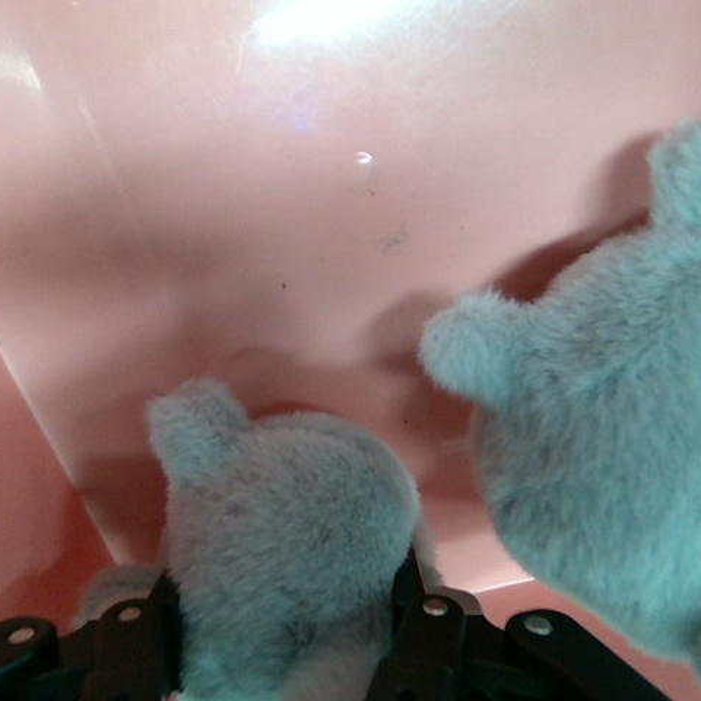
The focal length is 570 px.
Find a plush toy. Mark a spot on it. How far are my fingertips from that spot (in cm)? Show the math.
Where the fingertips would meet: pixel (296, 558), depth: about 16.4 cm
Plush toy: pixel (295, 511), depth: about 12.2 cm
Forward = object depth - fingertip depth = 12.2 - 16.4 = -4.2 cm
Right of the fingertips: about 0.3 cm
Down from the fingertips: about -2.6 cm
Straight-line distance = sqrt(forward^2 + right^2 + down^2) = sqrt((-4.2)^2 + 0.3^2 + (-2.6)^2) = 4.9 cm
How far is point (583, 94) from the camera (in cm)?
13.4
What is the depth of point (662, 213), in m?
0.13
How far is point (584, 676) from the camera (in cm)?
9.2
